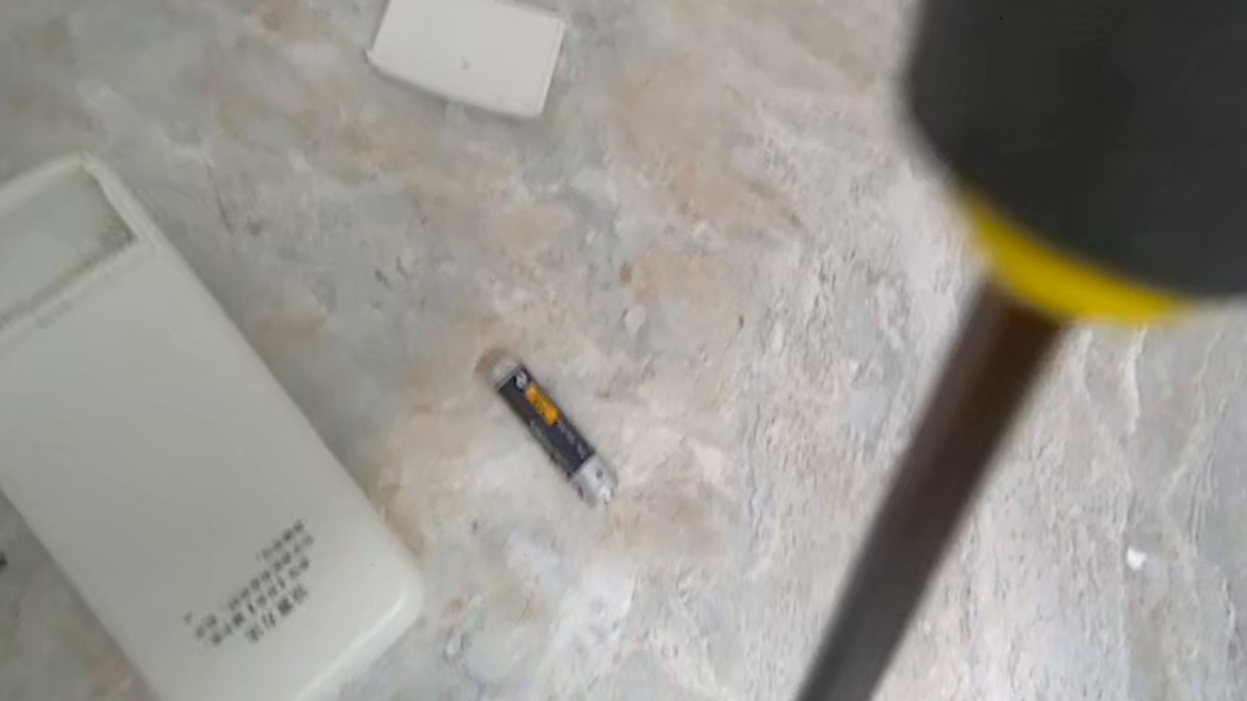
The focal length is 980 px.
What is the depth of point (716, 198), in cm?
29.3
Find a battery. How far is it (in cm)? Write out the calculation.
Pixel: (500, 369)
Endpoints: (488, 353), (610, 498)
Size in the image = sqrt((610 - 488)^2 + (498 - 353)^2) = 189 px
True size ≈ 4.9 cm
Distance from the camera = focal length * true size / size in the image = 980 * 4.9 / 189 = 25.4 cm
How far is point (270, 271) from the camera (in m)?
0.251
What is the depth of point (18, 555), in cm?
21.8
